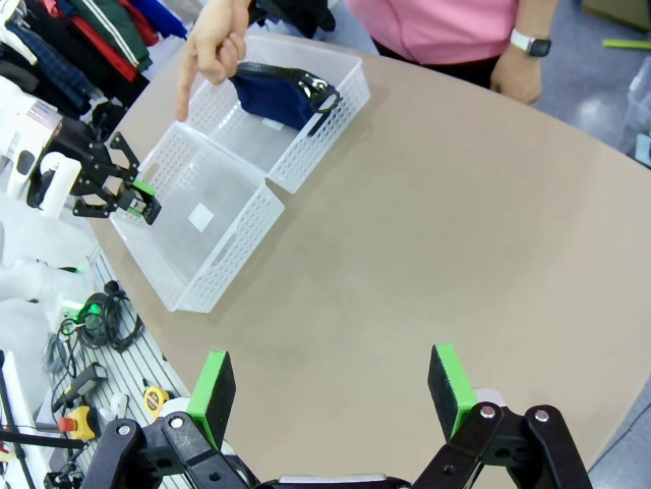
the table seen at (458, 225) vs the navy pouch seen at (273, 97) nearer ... The table.
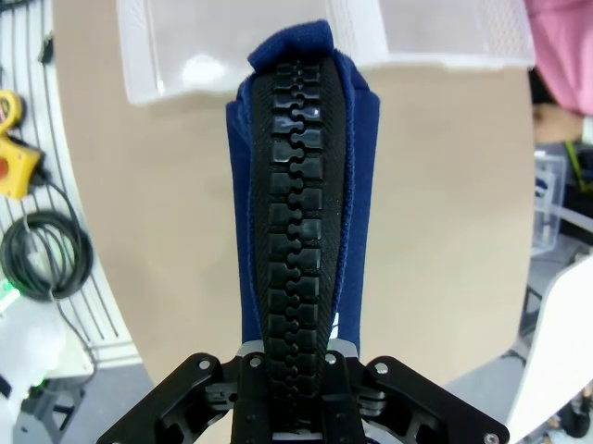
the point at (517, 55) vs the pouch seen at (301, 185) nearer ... The pouch seen at (301, 185).
